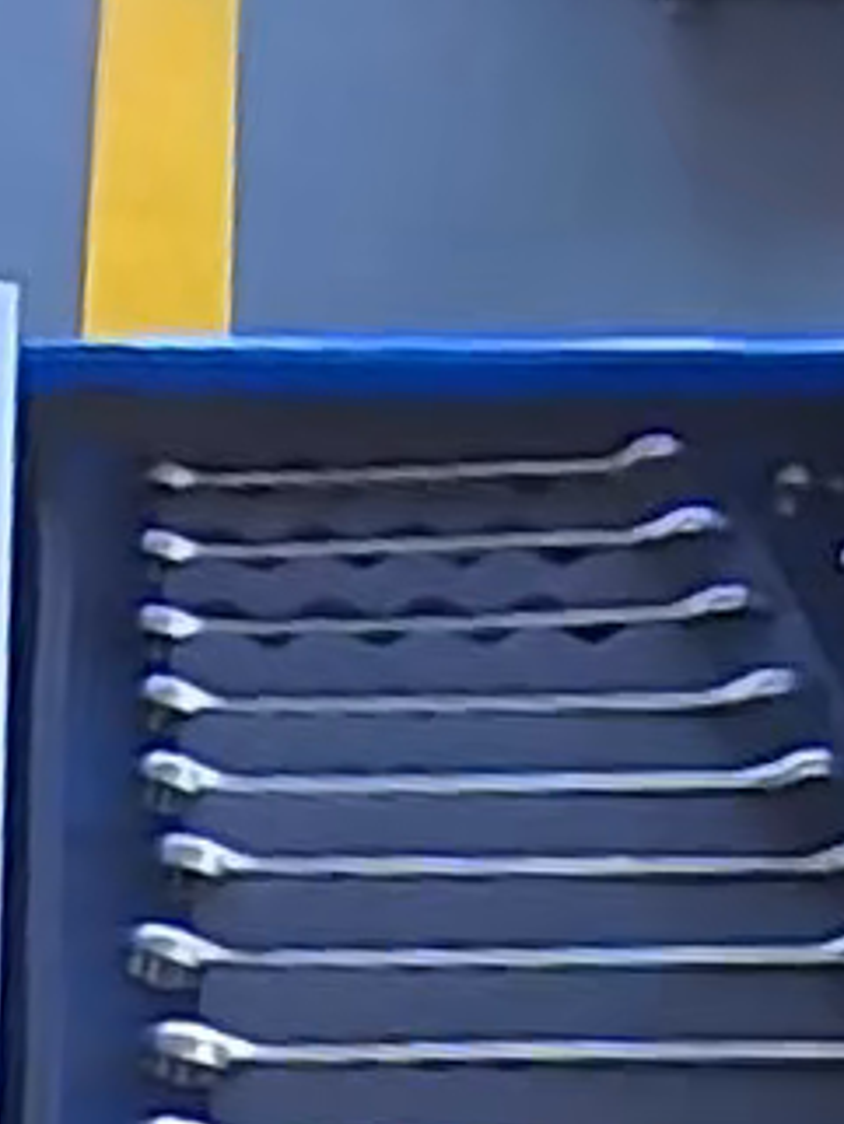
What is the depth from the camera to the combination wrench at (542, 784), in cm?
62.4
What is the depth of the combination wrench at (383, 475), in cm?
65.8
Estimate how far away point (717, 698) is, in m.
0.632
